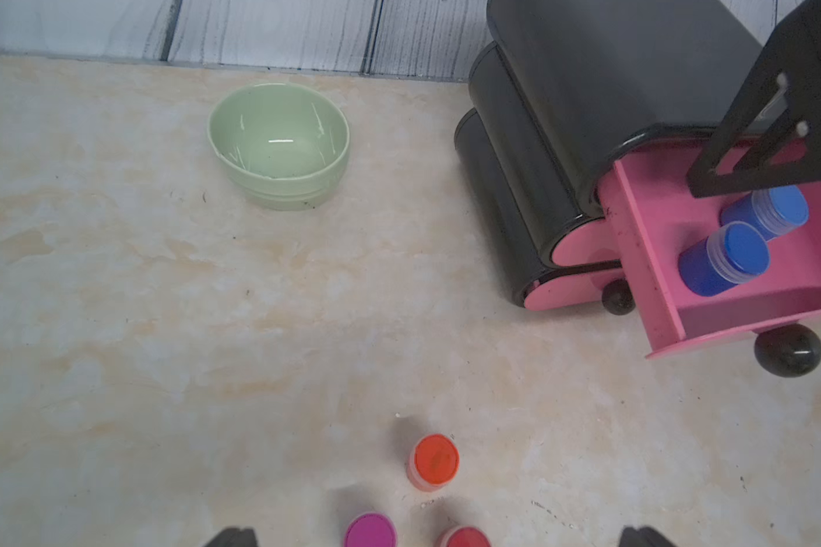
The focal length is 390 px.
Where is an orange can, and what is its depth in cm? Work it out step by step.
Pixel: (434, 457)
Opposite edges: (412, 483), (453, 442)
Span in the image = sqrt((453 - 412)^2 + (483 - 442)^2) = 58 px
Actual span ≈ 3.7 cm
Depth = focal length * actual span / span in the image = 390 * 3.7 / 58 = 24.9 cm
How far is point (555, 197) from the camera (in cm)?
28.8
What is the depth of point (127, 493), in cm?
24.5
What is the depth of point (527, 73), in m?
0.280
